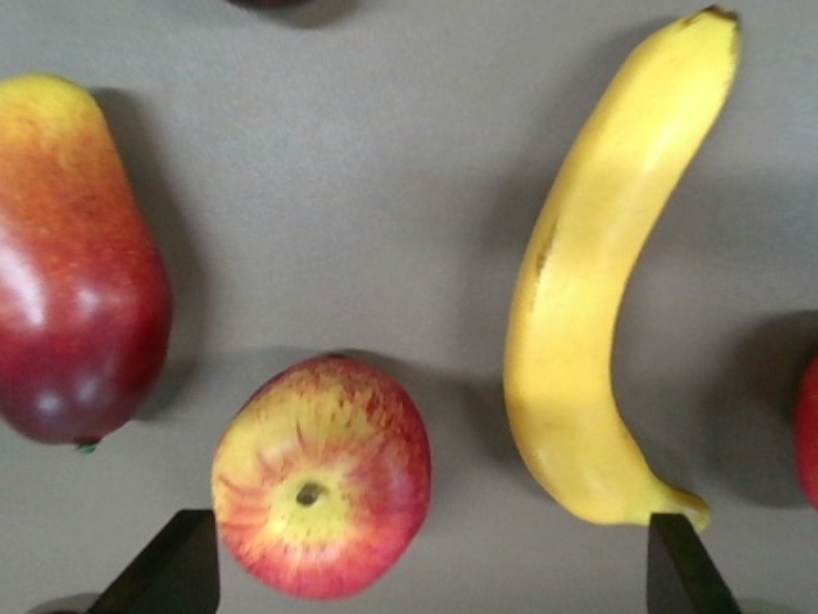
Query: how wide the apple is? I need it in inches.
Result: 2.7
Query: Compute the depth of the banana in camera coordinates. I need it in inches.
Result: 9.4
